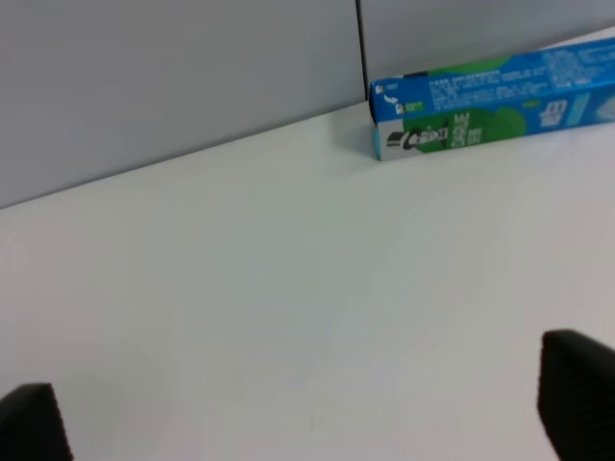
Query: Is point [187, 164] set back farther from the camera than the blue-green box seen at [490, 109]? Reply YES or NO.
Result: YES
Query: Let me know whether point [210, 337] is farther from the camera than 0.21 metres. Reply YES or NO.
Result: YES
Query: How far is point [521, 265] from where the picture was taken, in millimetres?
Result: Approximately 448 millimetres.
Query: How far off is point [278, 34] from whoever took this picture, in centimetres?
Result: Approximately 46 centimetres.
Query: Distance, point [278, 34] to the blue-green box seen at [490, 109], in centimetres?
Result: Roughly 18 centimetres in a straight line.
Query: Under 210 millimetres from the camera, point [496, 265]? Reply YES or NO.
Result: NO
